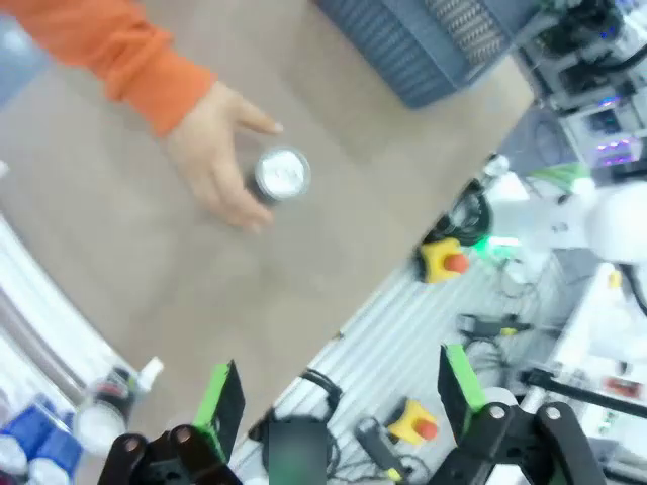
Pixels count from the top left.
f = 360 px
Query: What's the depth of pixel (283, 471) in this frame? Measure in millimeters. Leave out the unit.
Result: 606
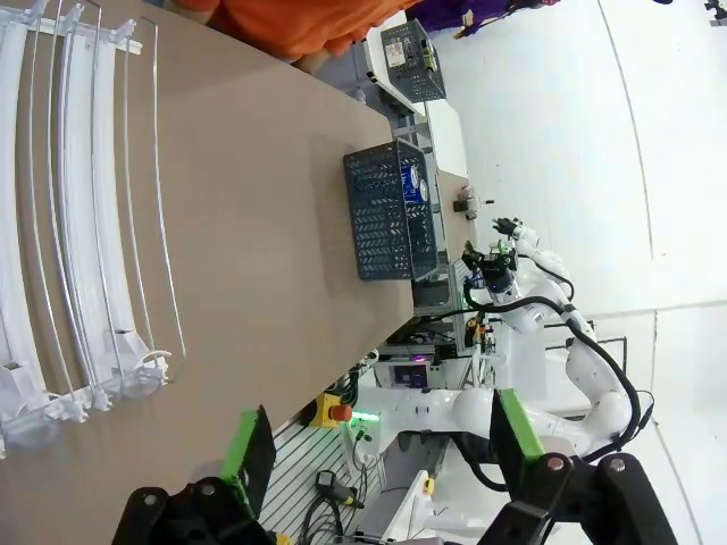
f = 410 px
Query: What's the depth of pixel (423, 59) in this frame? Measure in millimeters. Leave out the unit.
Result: 1248
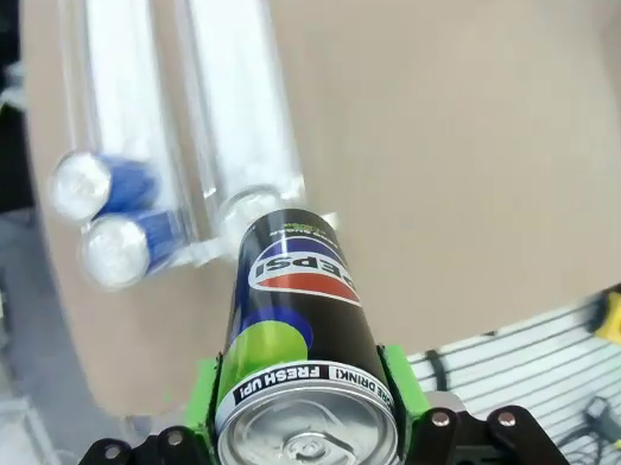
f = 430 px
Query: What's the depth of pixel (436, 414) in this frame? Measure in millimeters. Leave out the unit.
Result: 102
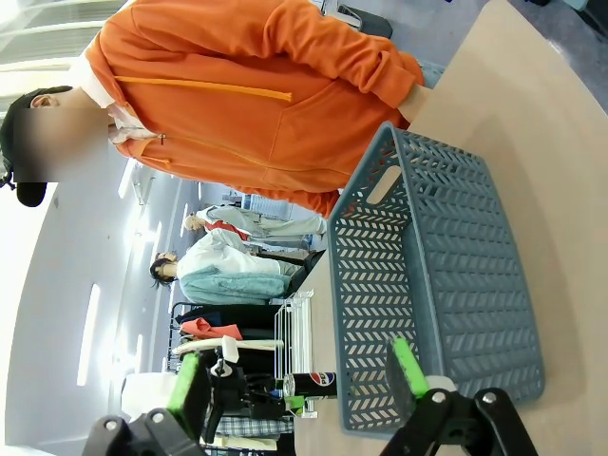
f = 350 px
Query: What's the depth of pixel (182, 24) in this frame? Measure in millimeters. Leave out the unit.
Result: 465
